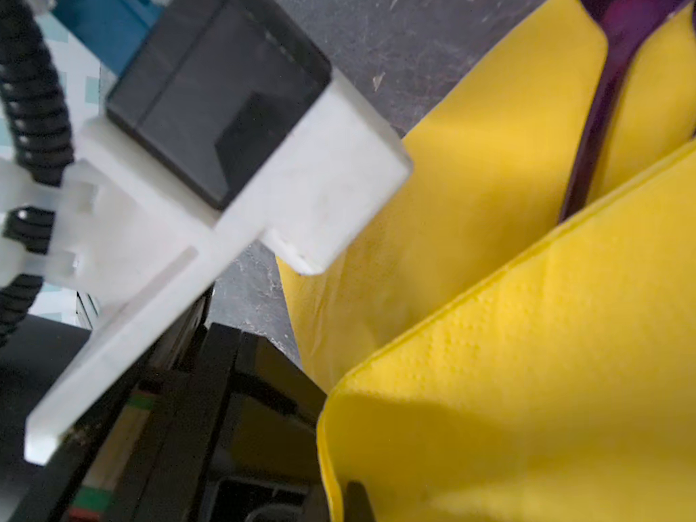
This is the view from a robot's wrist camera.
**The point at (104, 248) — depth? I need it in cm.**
9.3 centimetres

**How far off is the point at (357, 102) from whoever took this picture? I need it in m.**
0.075 metres

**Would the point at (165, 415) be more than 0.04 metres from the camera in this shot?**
yes

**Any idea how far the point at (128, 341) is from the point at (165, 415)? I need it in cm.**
2.4 centimetres

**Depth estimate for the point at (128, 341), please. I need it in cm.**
8.2 centimetres

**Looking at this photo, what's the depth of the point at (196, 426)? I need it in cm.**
9.9 centimetres

